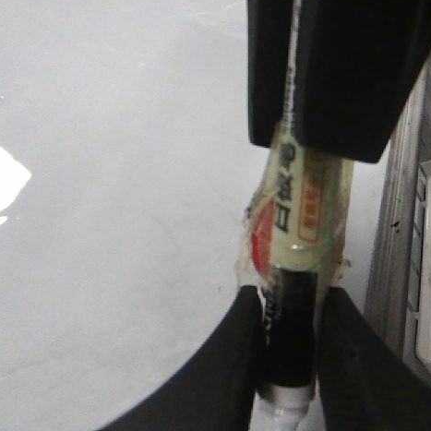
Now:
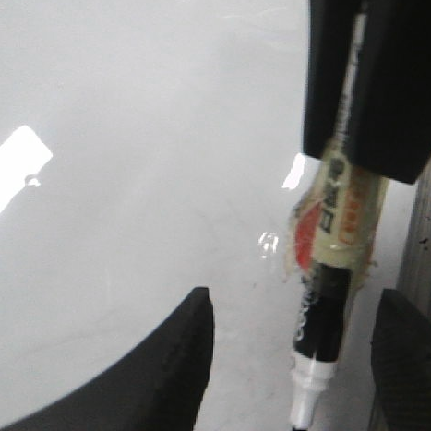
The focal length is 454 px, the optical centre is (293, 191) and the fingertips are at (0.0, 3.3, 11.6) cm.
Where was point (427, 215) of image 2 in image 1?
[397, 197]
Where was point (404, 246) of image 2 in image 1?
[375, 232]
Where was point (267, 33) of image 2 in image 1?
[231, 26]
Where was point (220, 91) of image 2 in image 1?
[174, 89]
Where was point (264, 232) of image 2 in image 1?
[228, 231]
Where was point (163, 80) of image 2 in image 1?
[112, 83]
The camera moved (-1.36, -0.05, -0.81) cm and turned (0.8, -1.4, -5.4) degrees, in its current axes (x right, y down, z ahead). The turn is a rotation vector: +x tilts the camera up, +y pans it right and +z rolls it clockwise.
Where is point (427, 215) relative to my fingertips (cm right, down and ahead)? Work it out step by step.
Match in image 1: (397, 197)
Lens distortion: small
Without the rotation = (397, 197) rotated by (-0.8, 1.4, 5.4) degrees = (407, 214)
Shift in x = 407 - 427 = -20 px
Pixels from centre = 407 - 293 = 114 px
Depth = (focal length * move right - pixels from centre * move ahead) / shift = (454 * (-1.36) - 114 * (-0.81)) / (-20) = (-617.44 - (-92.34)) / (-20) = -525.1 / (-20) = 26.3 cm
Right of the camera = (x - centre x) * depth / focal length = (427 - 293) * 26.3 / 454 = 7.8 cm
Down from the camera = (y - centre y) * depth / focal length = (215 - 191) * 26.3 / 454 = 1.4 cm
From the fingertips = (right, down, depth) - fingertips = (7.8, 1.4, 26.3) - (0.0, 3.3, 11.6) = (7.8, -1.9, 14.7) cm
Is that point where the fingertips would close? no
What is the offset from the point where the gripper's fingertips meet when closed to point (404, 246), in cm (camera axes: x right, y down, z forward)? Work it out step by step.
Match in image 1: (375, 232)
Lens distortion: small
Without the rotation = (375, 232) rotated by (-0.8, 1.4, 5.4) degrees = (382, 247)
Shift in x = 382 - 404 = -22 px
Pixels from centre = 382 - 293 = 89 px
Depth = (focal length * move right - pixels from centre * move ahead) / shift = (454 * (-1.36) - 89 * (-0.81)) / (-22) = (-617.44 - (-72.09)) / (-22) = -545.35 / (-22) = 24.8 cm
Right of the camera = (x - centre x) * depth / focal length = (404 - 293) * 24.8 / 454 = 6.1 cm
Down from the camera = (y - centre y) * depth / focal length = (246 - 191) * 24.8 / 454 = 3.0 cm
From the fingertips = (right, down, depth) - fingertips = (6.1, 3.0, 24.8) - (0.0, 3.3, 11.6) = (6.1, -0.3, 13.2) cm
Is that point where the fingertips would close? no
